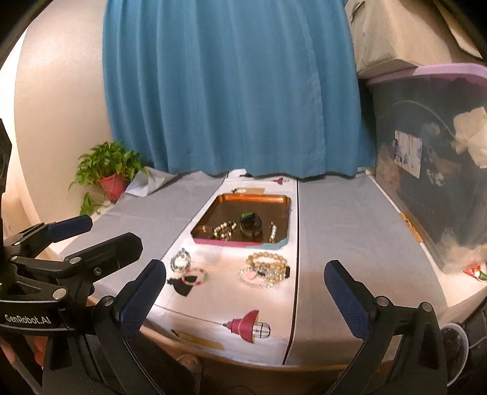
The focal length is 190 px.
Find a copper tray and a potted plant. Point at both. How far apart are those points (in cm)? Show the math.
Copper tray: pixel (271, 207), depth ≈ 59.2 cm
Potted plant: pixel (110, 166), depth ≈ 70.5 cm
Gap across the image ≈ 74.1 cm
Depth gap = 70.5 - 59.2 = 11.3 cm
Total distance = sqrt(gap across the image^2 + depth gap^2) = sqrt(74.1^2 + 11.3^2) = 75.0 cm
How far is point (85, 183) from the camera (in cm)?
58.7
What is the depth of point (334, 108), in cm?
58.9
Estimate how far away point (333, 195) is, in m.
0.60
